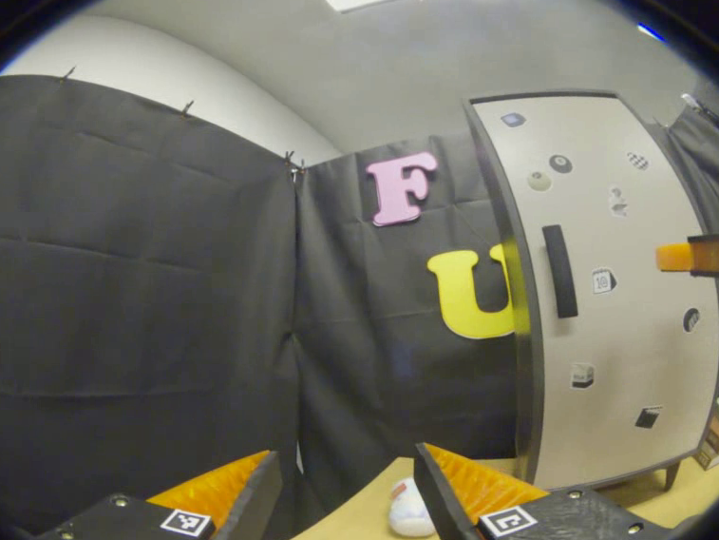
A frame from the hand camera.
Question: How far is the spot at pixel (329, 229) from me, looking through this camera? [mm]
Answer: 1351 millimetres.

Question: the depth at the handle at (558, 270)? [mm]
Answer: 385 millimetres.

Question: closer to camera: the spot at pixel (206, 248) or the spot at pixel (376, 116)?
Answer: The spot at pixel (206, 248).

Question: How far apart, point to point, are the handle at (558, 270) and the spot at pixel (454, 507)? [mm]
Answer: 421 millimetres.

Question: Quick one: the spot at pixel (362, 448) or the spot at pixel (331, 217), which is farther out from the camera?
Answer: The spot at pixel (331, 217).

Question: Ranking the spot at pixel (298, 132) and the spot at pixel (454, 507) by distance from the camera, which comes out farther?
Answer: The spot at pixel (298, 132).

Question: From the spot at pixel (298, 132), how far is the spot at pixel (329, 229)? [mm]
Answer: 1908 millimetres.

